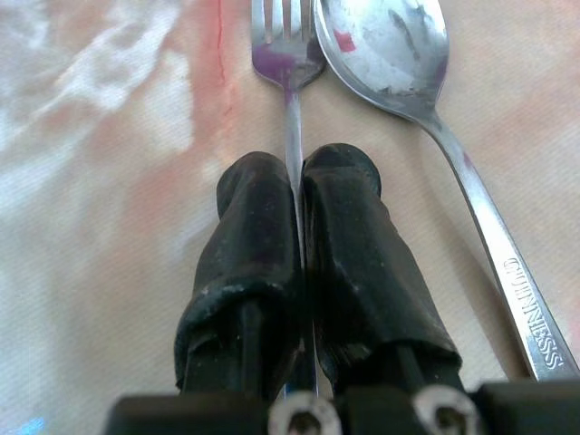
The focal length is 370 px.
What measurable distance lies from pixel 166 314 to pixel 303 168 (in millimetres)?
55

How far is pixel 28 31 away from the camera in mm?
132

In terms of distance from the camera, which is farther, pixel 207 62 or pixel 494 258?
pixel 207 62

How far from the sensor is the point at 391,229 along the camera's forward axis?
7.0 cm

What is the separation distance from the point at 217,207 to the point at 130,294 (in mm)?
32

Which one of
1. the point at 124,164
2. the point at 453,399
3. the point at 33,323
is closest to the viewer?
the point at 453,399

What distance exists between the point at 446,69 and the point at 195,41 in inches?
3.54

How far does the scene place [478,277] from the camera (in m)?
0.091

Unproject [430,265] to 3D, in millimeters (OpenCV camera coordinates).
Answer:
(37, 14, 91)

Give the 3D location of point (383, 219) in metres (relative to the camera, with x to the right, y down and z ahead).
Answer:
(0.019, 0.002, 0.070)

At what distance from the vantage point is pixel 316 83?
0.405ft

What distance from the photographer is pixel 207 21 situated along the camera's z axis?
0.134m

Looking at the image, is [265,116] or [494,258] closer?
[494,258]

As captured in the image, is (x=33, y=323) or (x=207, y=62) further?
(x=207, y=62)

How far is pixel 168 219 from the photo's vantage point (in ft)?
0.342

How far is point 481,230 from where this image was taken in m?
0.097

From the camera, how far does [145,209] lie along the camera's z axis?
0.105 meters

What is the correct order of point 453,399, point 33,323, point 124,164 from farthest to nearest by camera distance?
point 124,164
point 33,323
point 453,399

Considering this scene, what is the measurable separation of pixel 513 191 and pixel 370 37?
6.6 centimetres

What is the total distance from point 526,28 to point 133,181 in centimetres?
14.3

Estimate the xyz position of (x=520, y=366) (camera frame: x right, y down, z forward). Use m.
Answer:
(0.054, 0.036, 0.082)

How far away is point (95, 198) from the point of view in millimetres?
106

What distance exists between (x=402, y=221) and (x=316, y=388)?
1.87 inches
